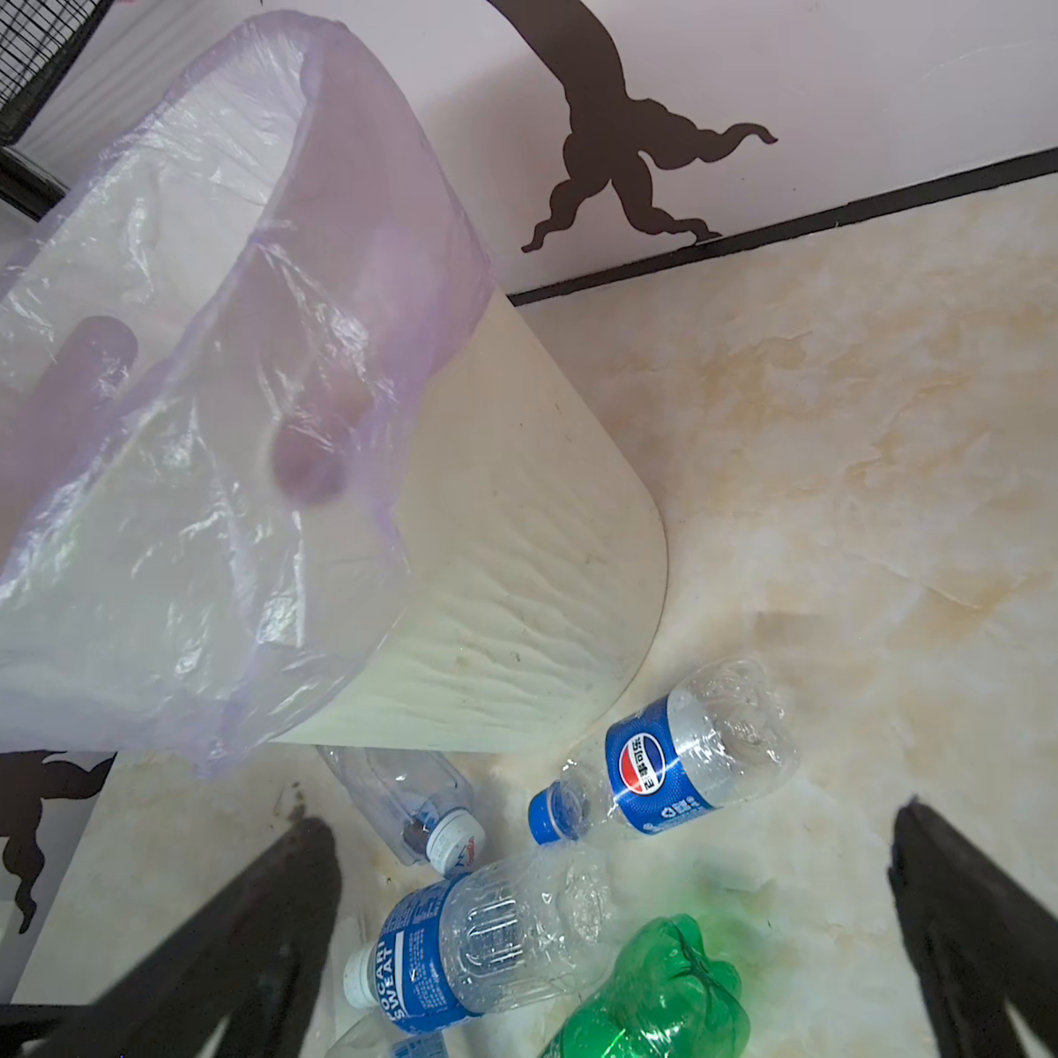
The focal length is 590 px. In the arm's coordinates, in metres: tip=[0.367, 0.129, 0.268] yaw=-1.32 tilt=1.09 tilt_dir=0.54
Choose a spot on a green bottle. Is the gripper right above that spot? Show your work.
Green bottle: at (668, 1011)
Going straight down, the gripper lands at: (853, 870)
Offset right in the image ~ -0.079 m
Offset up in the image ~ -0.048 m
Image right, in the arm's axes = (cos(yaw), sin(yaw)) = (cos(-1.32), sin(-1.32)) = (0.248, -0.969)
Image up, in the arm's axes = (-sin(yaw), cos(yaw)) = (0.969, 0.248)
Move = offset right * image right + offset up * image up = -0.079 * (0.248, -0.969) + (-0.048) * (0.969, 0.248) = (-0.066, 0.065) m
Goal = tip + move = (0.367, 0.129) + (-0.066, 0.065) = (0.301, 0.194) m
Distance to move = sqrt((-0.066)**2 + 0.065**2) = 0.093 m
Lined up (within 0.02 m)? 0.093 >= 0.02, so no
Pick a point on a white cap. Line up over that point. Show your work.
White cap: at (457, 839)
Going straight down, the gripper lands at: (853, 870)
Offset right in the image ~ -0.215 m
Offset up in the image ~ 0.018 m
Image right, in the arm's axes = (cos(yaw), sin(yaw)) = (cos(-1.32), sin(-1.32)) = (0.248, -0.969)
Image up, in the arm's axes = (-sin(yaw), cos(yaw)) = (0.969, 0.248)
Move = offset right * image right + offset up * image up = -0.215 * (0.248, -0.969) + 0.018 * (0.969, 0.248) = (-0.036, 0.213) m
Goal = tip + move = (0.367, 0.129) + (-0.036, 0.213) = (0.331, 0.342) m
Distance to move = sqrt((-0.036)**2 + 0.213**2) = 0.216 m
Lined up before moving (within 0.02 m)? 0.216 >= 0.02, so no
